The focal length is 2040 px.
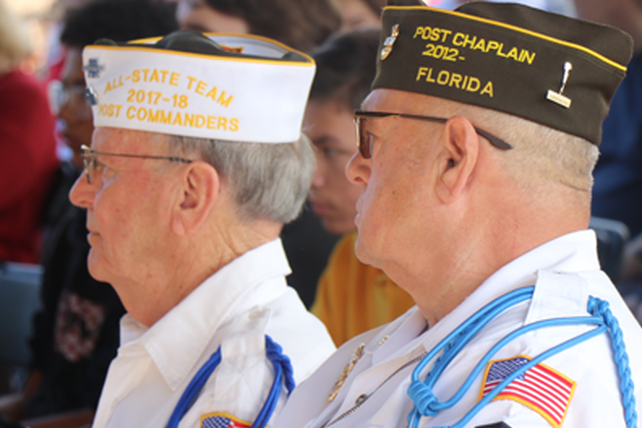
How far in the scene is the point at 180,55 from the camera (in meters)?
3.85

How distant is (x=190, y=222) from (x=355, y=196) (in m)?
1.30

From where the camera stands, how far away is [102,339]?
18.0 ft

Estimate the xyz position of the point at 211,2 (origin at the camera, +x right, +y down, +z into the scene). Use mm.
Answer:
(-331, -640, 6153)

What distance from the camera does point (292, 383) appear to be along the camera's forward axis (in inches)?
136

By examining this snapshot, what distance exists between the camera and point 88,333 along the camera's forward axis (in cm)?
554

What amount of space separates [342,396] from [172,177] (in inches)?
41.0

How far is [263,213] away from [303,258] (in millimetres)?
1836

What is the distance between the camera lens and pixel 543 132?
9.14 ft

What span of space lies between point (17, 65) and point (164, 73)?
5.51 meters

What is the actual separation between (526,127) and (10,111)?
623 cm

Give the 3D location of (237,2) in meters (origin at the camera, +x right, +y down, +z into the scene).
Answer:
(-0.25, -0.64, 6.12)

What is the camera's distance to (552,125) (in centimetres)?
277

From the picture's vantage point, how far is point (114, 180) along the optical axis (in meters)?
3.99

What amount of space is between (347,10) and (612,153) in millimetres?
1666

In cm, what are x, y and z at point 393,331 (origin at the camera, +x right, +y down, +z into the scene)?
(12, 19, 326)

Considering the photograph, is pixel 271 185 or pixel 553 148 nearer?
pixel 553 148

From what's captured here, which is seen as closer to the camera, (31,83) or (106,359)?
(106,359)

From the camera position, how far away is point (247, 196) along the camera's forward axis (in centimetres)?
396

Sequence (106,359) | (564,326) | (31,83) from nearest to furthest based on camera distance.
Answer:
(564,326) < (106,359) < (31,83)

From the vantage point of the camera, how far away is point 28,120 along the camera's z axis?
346 inches

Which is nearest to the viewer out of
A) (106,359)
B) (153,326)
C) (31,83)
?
(153,326)

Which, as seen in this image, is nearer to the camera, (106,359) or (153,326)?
(153,326)
